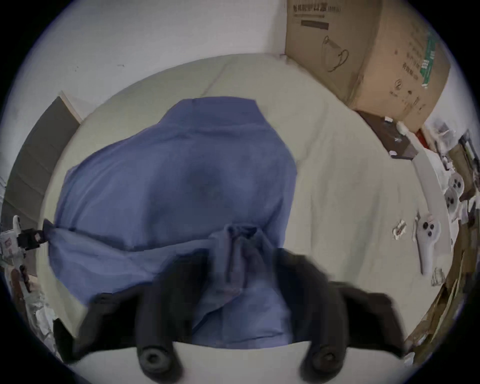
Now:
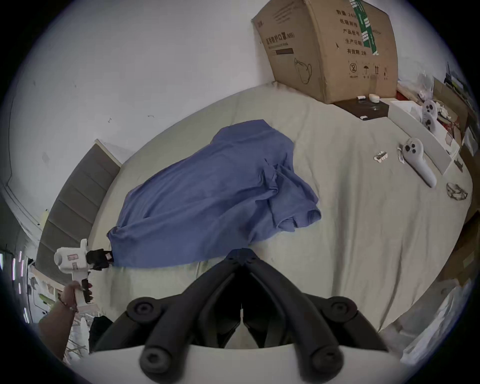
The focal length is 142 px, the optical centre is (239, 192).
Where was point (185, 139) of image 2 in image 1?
[139, 103]
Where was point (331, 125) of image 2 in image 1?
[357, 152]
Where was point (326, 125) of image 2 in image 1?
[350, 148]
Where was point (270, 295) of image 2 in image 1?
on the gripper
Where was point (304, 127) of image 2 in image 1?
[317, 138]
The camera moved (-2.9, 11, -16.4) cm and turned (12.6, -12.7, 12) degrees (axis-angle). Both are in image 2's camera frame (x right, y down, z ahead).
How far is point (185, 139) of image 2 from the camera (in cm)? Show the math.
Same point in image 1: (139, 103)
Lens distortion: too large to triangulate
Depth ≈ 60.2 cm
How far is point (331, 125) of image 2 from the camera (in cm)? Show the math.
Same point in image 1: (357, 152)
Lens distortion: too large to triangulate
Depth ≈ 31.9 cm
